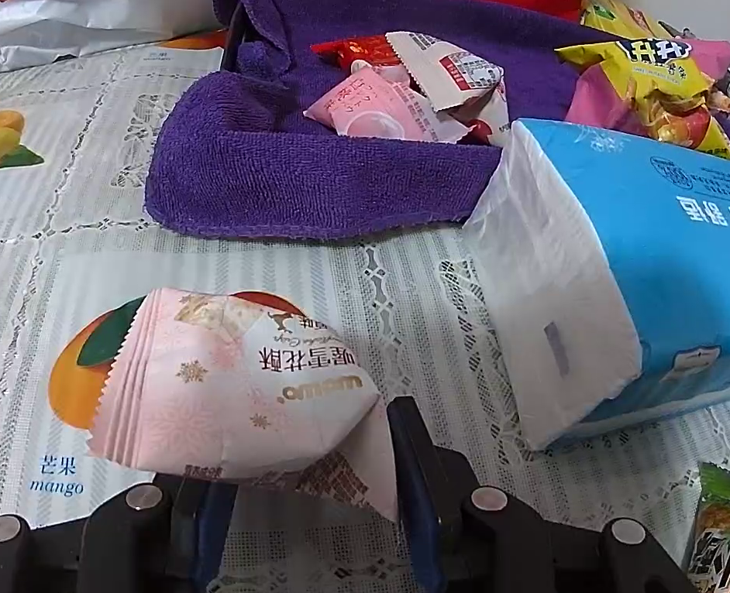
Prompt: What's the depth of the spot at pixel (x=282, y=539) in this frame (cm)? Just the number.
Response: 10.4

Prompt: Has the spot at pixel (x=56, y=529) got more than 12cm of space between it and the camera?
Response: no

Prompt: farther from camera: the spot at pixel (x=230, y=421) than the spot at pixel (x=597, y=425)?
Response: no

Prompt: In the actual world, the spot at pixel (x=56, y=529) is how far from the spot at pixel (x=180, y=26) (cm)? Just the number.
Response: 30.6

